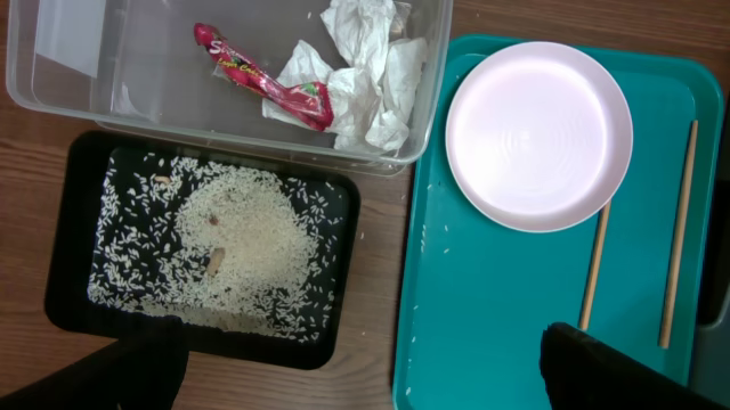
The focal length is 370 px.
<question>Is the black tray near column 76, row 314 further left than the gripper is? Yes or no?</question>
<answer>yes</answer>
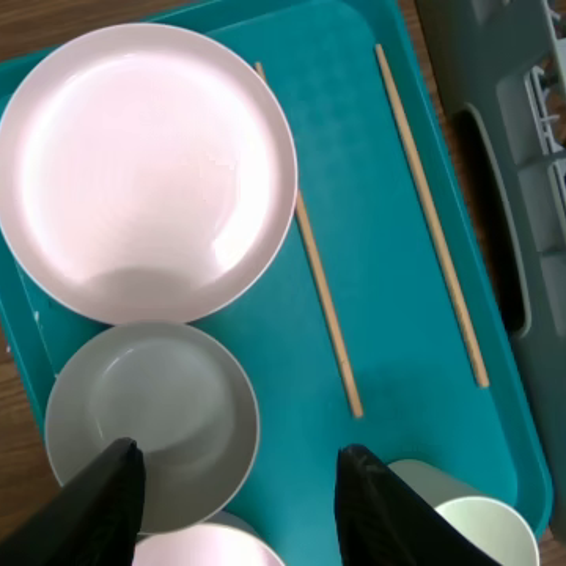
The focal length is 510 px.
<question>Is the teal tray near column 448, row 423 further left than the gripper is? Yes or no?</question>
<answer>no</answer>
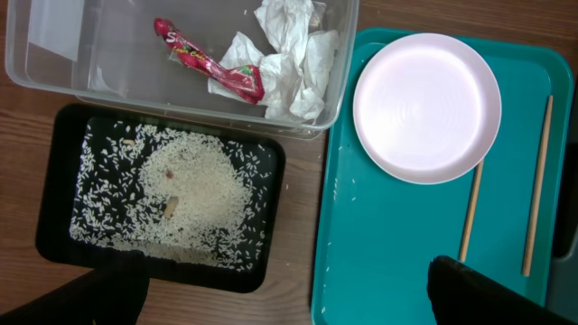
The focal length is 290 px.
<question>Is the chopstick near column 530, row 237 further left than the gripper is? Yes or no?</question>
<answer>no</answer>
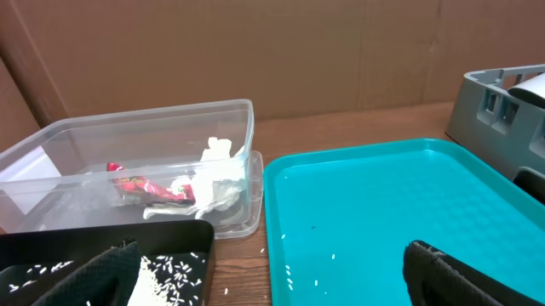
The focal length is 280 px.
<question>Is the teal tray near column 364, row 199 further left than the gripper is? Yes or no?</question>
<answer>no</answer>
